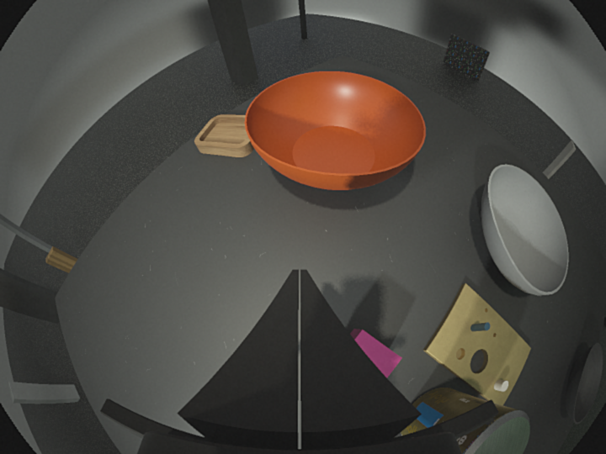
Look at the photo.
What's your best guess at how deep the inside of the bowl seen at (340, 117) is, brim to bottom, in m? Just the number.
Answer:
0.071
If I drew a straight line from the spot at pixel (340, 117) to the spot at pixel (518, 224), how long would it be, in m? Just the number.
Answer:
0.317
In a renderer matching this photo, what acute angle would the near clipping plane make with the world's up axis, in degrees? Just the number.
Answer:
64
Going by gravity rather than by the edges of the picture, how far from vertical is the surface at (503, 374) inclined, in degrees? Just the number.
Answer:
90
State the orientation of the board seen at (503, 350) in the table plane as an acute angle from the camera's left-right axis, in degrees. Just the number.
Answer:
43
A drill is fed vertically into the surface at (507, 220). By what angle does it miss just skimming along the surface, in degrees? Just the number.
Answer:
87
